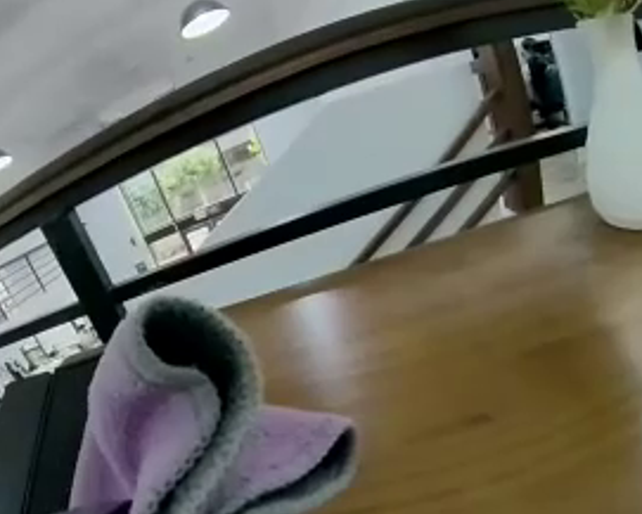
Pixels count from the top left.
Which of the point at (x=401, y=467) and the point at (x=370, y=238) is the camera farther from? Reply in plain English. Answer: Seen from the camera, of the point at (x=401, y=467) and the point at (x=370, y=238) the further one is the point at (x=370, y=238).
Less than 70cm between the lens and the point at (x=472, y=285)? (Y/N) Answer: Y.
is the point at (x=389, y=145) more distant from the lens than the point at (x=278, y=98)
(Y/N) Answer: Y.
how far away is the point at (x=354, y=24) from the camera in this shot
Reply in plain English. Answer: Relative to the camera, the point at (x=354, y=24) sits at a depth of 48.4cm.
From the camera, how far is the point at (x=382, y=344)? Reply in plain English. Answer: The camera is separated from the point at (x=382, y=344) by 32.3cm.
